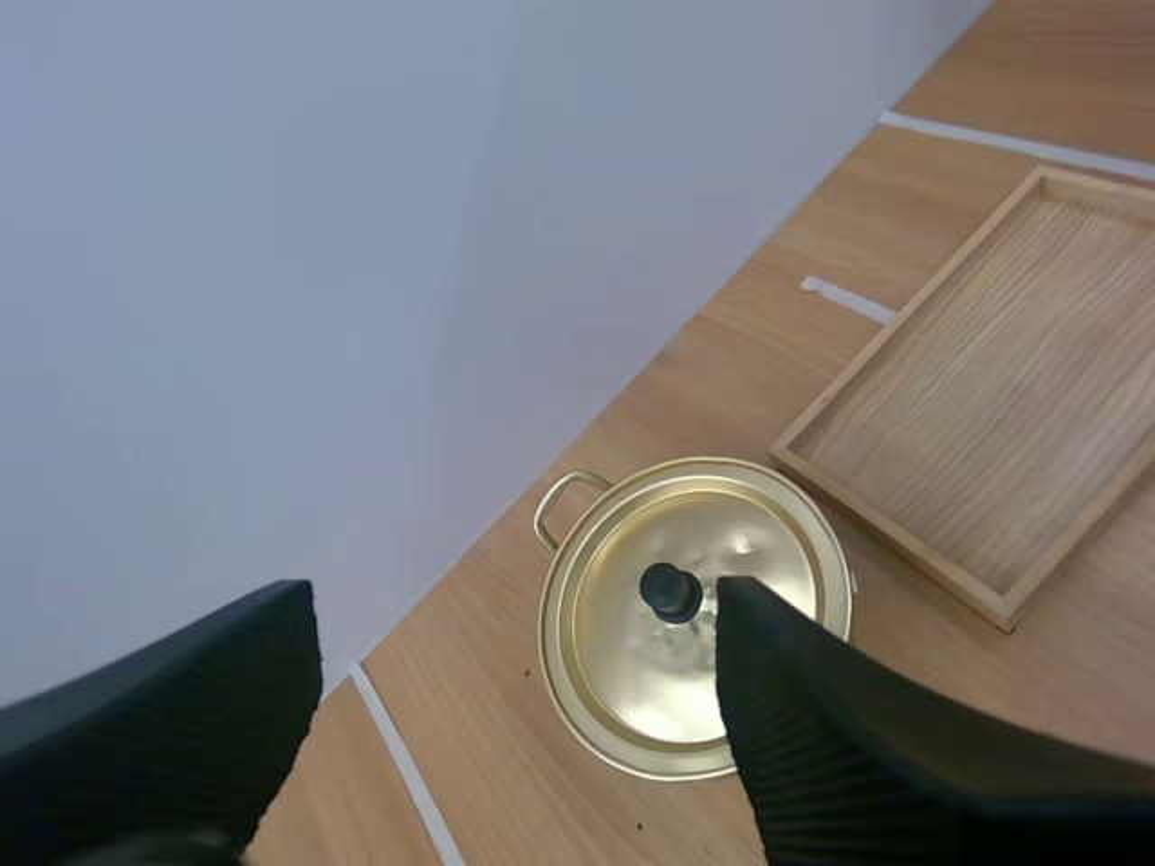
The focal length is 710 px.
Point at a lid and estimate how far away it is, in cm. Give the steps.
Pixel: (632, 587)
Edge pixels: (690, 459), (700, 776)
Span in the image = √((700 − 690)² + (776 − 459)²) = 317 px
Actual span ≈ 16.5 cm
Distance from the camera = focal length × actual span / span in the image = 710 × 16.5 / 317 = 37.0 cm
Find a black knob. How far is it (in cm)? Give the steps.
Pixel: (672, 590)
Edge pixels: (641, 578), (699, 608)
Span in the image = √((699 − 641)² + (608 − 578)²) = 65 px
Actual span ≈ 3.4 cm
Distance from the camera = focal length × actual span / span in the image = 710 × 3.4 / 65 = 37.1 cm
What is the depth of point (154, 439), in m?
0.367
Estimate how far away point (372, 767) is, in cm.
48.7
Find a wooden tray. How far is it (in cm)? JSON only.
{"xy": [988, 424], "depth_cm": 40.0}
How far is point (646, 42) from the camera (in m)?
0.418
